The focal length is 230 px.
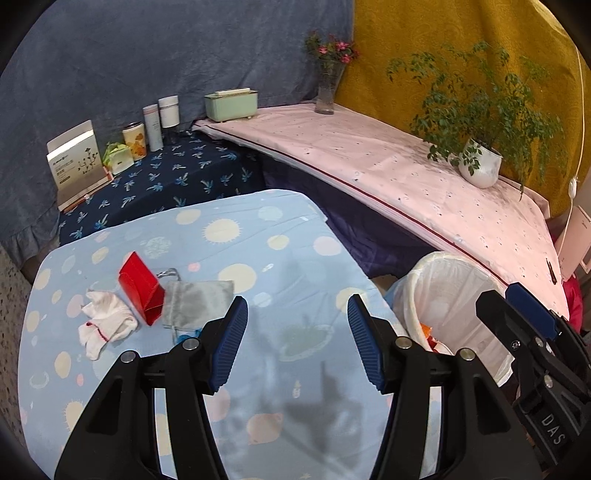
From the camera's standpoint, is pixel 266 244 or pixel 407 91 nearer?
pixel 266 244

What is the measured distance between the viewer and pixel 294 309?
0.280 meters

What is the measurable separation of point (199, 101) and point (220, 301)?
88.5cm

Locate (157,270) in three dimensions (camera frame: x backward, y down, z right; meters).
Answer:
(-0.301, 0.048, -0.215)

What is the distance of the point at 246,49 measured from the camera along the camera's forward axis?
2.331ft

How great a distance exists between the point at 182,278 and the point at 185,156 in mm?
570

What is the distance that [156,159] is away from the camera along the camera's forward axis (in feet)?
2.201

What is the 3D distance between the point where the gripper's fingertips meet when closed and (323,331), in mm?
153

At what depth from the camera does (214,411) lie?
6.93 inches

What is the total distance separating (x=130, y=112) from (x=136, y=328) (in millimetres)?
813

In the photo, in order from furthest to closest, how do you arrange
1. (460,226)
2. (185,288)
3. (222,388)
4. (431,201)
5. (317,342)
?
(431,201)
(460,226)
(185,288)
(317,342)
(222,388)

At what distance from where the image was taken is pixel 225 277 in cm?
30.8

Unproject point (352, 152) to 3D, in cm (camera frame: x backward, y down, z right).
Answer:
(-60.3, -25.0, 16.0)

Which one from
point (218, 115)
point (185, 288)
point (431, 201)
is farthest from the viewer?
point (218, 115)

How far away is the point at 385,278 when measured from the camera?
2.393 ft

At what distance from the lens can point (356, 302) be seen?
10.9 cm

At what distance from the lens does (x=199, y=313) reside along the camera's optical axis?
0.850ft

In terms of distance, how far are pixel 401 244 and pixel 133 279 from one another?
64.5 centimetres

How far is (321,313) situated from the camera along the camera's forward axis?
277 millimetres

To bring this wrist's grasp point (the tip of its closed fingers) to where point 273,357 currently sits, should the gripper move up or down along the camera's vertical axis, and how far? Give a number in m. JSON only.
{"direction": "down", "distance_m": 0.098}

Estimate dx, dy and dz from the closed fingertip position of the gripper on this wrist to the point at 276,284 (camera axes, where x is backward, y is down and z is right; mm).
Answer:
(-177, 26, -27)

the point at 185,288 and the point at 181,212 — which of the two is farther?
the point at 181,212

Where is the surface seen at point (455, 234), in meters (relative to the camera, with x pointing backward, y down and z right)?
(-0.355, -0.009, 0.302)

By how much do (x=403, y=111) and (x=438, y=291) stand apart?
87.1 cm

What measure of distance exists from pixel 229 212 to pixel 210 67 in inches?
29.38

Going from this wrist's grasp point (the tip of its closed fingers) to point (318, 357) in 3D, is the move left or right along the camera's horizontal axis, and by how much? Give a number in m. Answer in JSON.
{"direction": "right", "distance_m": 0.025}
